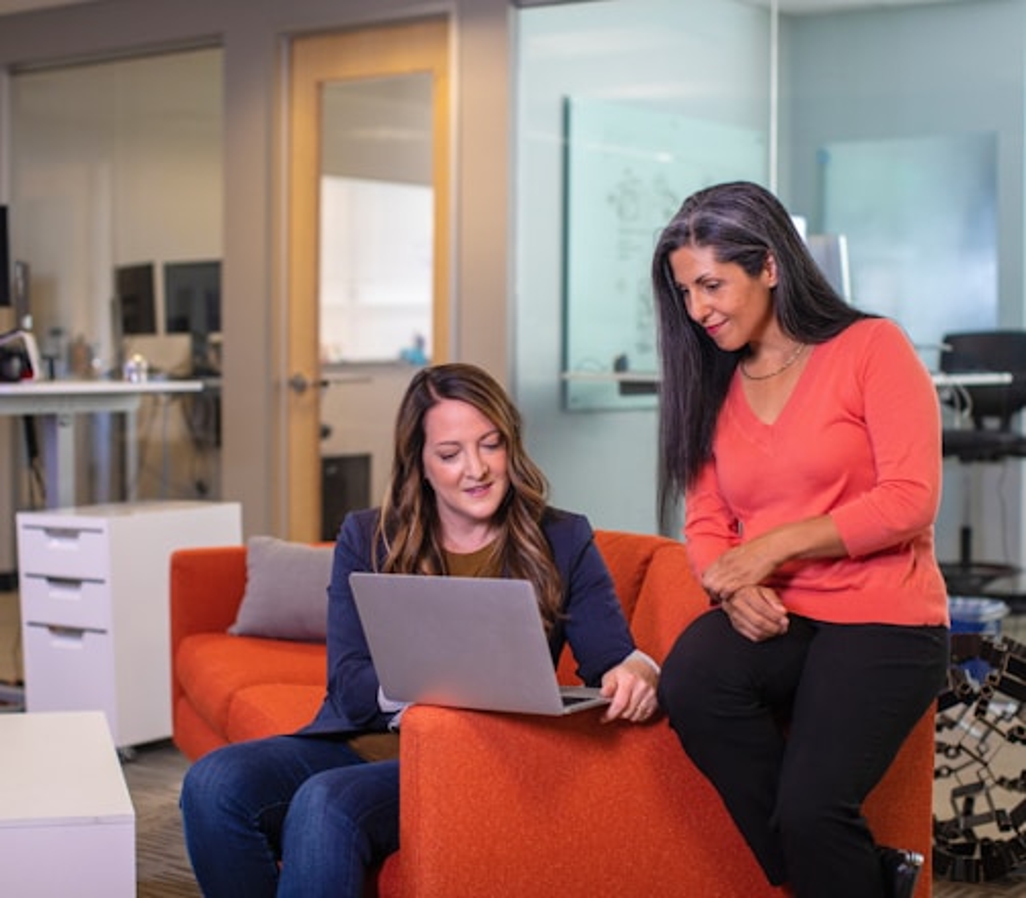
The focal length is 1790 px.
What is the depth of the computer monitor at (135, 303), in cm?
740.2
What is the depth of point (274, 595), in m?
4.312
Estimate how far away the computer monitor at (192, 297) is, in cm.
715.2
